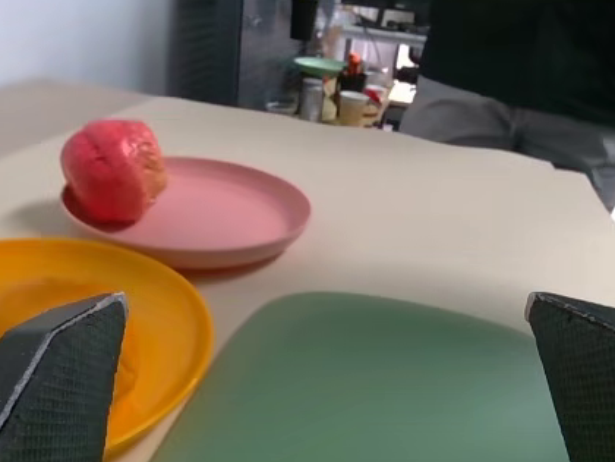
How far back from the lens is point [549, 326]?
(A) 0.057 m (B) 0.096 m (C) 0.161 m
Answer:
(B)
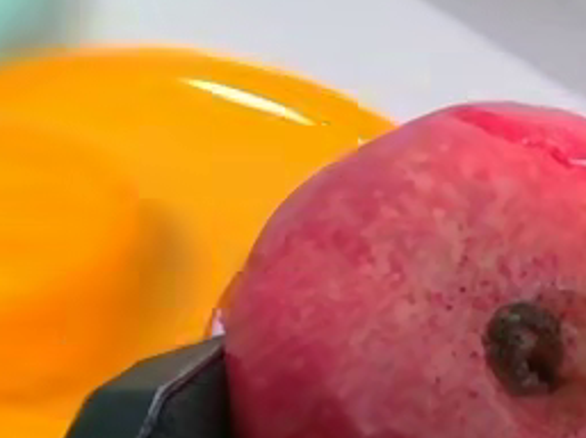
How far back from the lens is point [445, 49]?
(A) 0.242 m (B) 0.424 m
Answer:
(B)
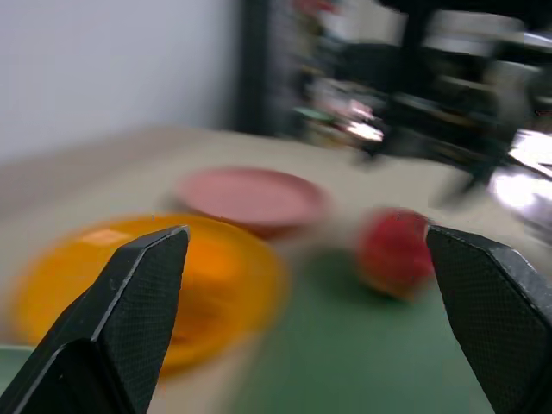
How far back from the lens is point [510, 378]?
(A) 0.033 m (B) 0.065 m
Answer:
(B)
